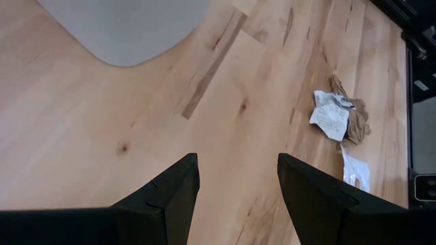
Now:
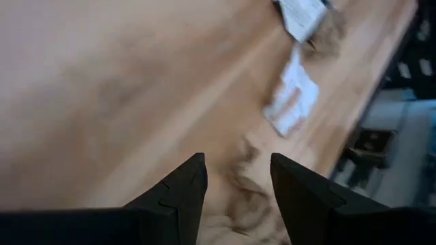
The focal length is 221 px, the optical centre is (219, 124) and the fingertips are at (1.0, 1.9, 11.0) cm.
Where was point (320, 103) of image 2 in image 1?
[374, 172]
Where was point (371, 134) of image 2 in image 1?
[428, 180]
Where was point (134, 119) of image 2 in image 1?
out of view
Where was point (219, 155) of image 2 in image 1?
out of view
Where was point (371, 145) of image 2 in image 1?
[433, 191]
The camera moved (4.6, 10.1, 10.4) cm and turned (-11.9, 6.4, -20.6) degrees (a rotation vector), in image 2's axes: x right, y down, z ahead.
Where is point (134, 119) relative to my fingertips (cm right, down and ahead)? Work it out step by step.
In image 1: out of view, so can't triangulate
Depth by eye ≈ 15.7 cm
Right of the camera = (x − centre x) × depth ÷ focal length = (134 − 219) × 15.7 ÷ 221 = -6.0 cm
Down from the camera = (y − centre y) × depth ÷ focal length = (119 − 124) × 15.7 ÷ 221 = -0.4 cm
From the fingertips = (right, down, depth) − fingertips = (-6.0, -0.4, 15.7) − (1.0, 1.9, 11.0) = (-7.0, -2.3, 4.7) cm
Would closing now pinch that exact spot? no
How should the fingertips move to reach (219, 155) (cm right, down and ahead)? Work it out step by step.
In image 1: out of view, so can't triangulate
Depth by eye ≈ 19.5 cm
Right of the camera = (x − centre x) × depth ÷ focal length = (219 − 219) × 19.5 ÷ 221 = 0.0 cm
Down from the camera = (y − centre y) × depth ÷ focal length = (155 − 124) × 19.5 ÷ 221 = 2.7 cm
From the fingertips = (right, down, depth) − fingertips = (0.0, 2.7, 19.5) − (1.0, 1.9, 11.0) = (-1.0, 0.8, 8.5) cm
Would closing now pinch that exact spot? no
